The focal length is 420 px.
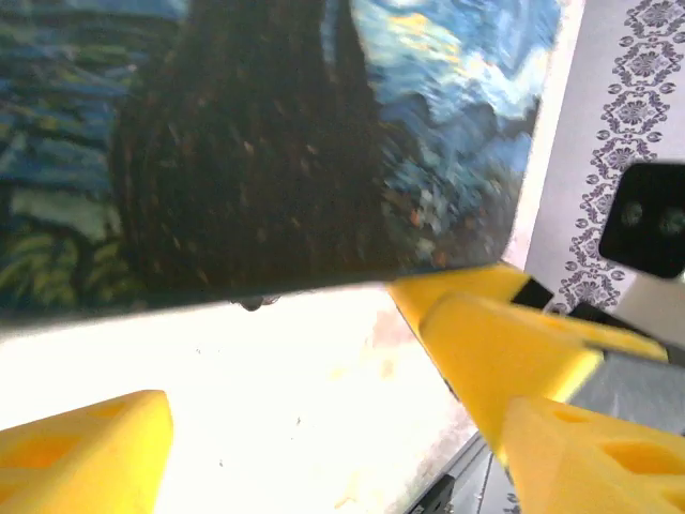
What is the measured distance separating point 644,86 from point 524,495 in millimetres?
626

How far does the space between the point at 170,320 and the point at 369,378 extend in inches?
6.05

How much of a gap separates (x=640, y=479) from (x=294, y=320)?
0.144m

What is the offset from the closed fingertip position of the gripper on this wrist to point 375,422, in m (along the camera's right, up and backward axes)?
(0.026, -0.073, -0.186)

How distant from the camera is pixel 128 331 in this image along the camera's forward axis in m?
0.127

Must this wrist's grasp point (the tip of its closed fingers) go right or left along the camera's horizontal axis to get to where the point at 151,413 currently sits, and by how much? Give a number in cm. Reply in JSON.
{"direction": "left", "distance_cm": 3.8}

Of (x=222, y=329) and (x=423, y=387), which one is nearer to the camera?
(x=222, y=329)

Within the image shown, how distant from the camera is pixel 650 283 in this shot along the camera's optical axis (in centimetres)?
16.3

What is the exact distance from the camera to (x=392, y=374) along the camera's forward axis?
0.286 metres

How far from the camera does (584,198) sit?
56.5 cm

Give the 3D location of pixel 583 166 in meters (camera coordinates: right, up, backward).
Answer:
(0.336, 0.127, -0.565)

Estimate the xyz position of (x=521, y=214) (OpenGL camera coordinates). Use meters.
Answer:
(0.210, 0.052, -0.472)

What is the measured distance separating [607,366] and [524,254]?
465 mm

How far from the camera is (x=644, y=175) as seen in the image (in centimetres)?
15.8

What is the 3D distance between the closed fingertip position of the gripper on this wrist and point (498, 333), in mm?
43

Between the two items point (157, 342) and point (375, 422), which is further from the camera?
point (375, 422)

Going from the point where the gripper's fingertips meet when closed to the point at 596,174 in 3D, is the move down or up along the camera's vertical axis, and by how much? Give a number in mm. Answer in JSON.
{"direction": "up", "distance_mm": 150}

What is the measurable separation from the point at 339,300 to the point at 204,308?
0.083 metres

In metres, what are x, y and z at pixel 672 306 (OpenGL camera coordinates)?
(0.125, -0.017, -0.155)

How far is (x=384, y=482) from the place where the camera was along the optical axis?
31.5 centimetres

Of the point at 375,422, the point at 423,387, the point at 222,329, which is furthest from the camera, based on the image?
the point at 423,387

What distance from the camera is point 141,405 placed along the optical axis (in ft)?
0.269

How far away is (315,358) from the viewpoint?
209 millimetres

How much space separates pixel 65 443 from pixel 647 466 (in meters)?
0.099

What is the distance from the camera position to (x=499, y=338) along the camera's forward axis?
10.2cm

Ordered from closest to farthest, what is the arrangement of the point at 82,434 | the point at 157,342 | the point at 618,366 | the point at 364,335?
the point at 82,434
the point at 618,366
the point at 157,342
the point at 364,335

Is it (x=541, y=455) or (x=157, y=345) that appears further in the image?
(x=157, y=345)
